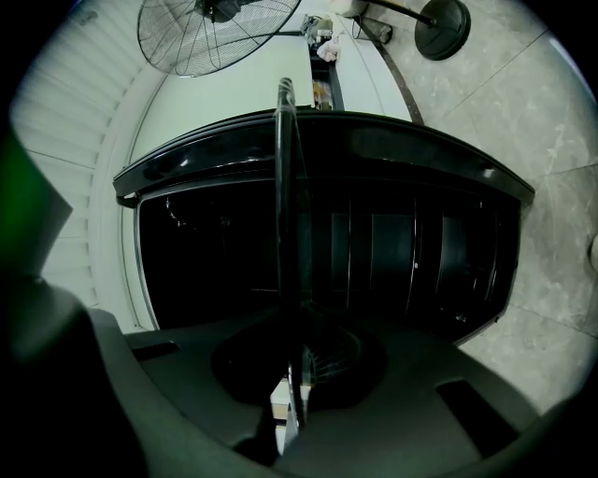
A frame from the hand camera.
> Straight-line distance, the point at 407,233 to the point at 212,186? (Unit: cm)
About 60.5 centimetres.
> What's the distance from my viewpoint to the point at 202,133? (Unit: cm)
About 12.0 centimetres.
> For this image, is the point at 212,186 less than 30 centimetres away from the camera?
Yep.
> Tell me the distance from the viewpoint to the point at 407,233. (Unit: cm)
About 46.3 centimetres.
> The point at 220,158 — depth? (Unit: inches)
About 5.5 inches.
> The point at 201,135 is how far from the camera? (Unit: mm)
About 121 millimetres.
